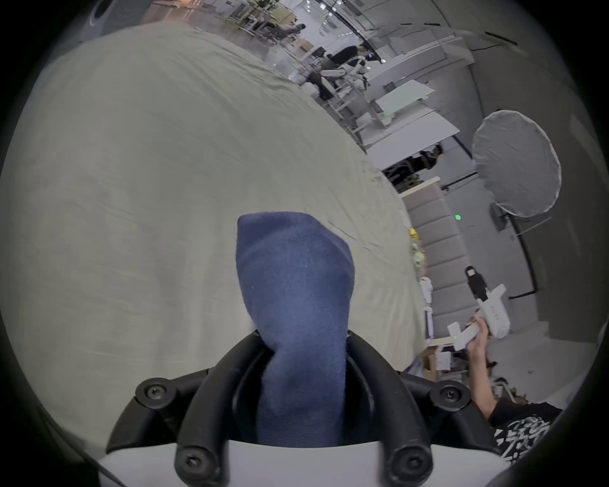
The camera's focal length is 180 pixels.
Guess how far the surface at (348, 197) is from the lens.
51.5 cm.
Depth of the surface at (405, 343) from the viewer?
51.6 cm.
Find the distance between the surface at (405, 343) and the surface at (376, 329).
27.3 cm.
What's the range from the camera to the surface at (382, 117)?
291.1 cm.
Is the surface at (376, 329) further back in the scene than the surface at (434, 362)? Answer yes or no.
No.
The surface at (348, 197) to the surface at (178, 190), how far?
44.8 cm.
